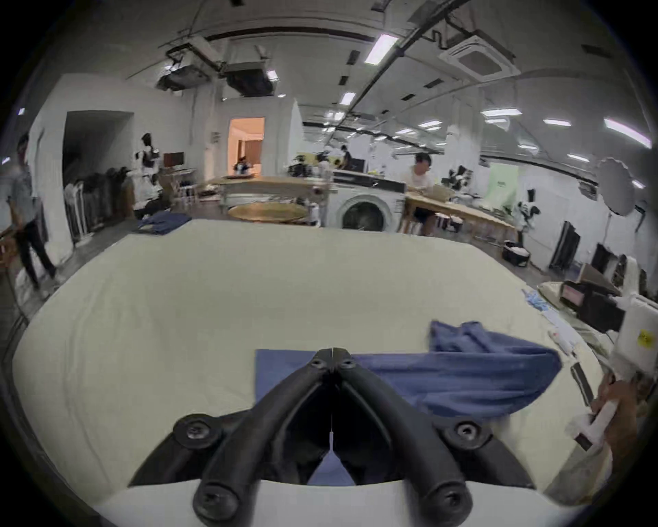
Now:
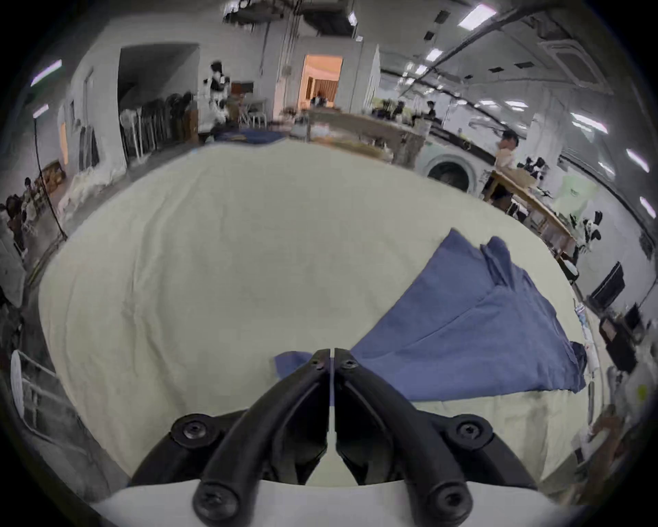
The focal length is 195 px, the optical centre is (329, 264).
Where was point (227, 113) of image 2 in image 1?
[159, 187]
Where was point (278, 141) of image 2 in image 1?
[183, 225]
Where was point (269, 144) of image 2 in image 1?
[173, 231]
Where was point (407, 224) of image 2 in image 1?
[273, 298]
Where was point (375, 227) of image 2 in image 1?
[233, 311]
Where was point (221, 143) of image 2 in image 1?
[135, 235]
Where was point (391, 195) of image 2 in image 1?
[269, 267]
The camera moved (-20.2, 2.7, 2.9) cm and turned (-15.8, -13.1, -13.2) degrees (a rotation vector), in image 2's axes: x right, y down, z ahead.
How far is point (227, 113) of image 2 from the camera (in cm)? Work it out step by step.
In image 1: (159, 187)
Lens distortion: too large to triangulate
Depth by eye ≈ 238.4 cm
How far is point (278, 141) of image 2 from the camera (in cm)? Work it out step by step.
In image 1: (183, 225)
Lens distortion: too large to triangulate
Depth by eye ≈ 76.1 cm
